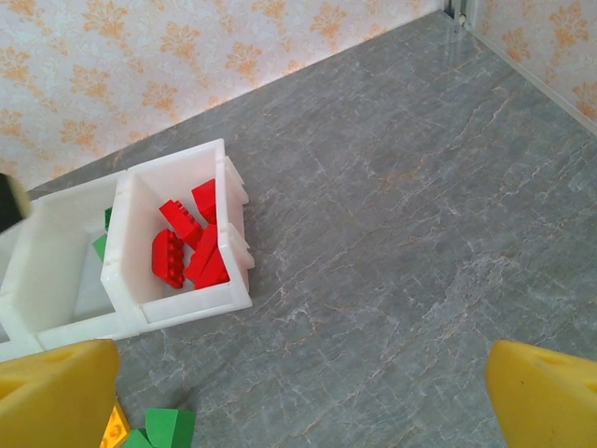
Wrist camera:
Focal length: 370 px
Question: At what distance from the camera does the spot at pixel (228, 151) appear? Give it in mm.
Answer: Looks like 510 mm.

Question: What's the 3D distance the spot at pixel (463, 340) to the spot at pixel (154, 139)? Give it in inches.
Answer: Around 20.0 in, point to point.

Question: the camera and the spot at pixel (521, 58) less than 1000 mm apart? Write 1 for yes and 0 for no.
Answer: 1

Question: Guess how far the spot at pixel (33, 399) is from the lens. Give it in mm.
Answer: It's about 65 mm away.

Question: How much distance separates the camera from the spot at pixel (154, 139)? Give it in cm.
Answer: Somewhere near 57.2 cm.

